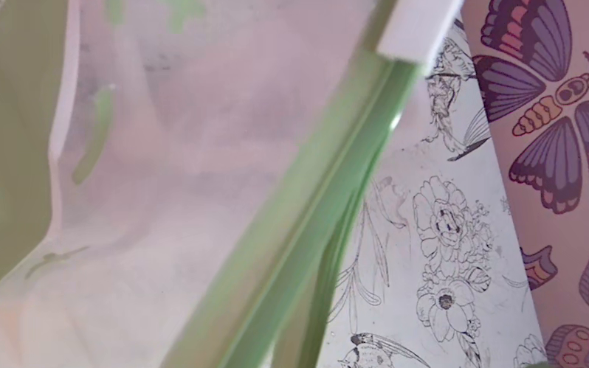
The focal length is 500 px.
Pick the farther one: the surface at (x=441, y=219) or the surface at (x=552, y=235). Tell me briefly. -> The surface at (x=552, y=235), by depth.
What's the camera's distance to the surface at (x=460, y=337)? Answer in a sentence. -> It's 23.2 inches away.
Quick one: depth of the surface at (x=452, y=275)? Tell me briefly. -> Roughly 24.0 inches from the viewpoint.
